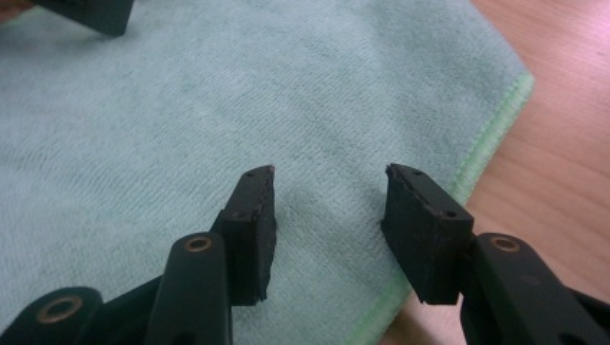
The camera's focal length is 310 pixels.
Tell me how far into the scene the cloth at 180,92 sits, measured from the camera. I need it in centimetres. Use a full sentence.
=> The distance between the lens and the cloth at 180,92 is 13.4 cm.
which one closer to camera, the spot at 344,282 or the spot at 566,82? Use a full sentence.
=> Looking at the spot at 344,282 and the spot at 566,82, what sits nearer the lens is the spot at 344,282.
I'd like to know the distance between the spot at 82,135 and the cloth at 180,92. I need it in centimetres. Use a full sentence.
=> The distance of the spot at 82,135 from the cloth at 180,92 is about 4.0 cm.
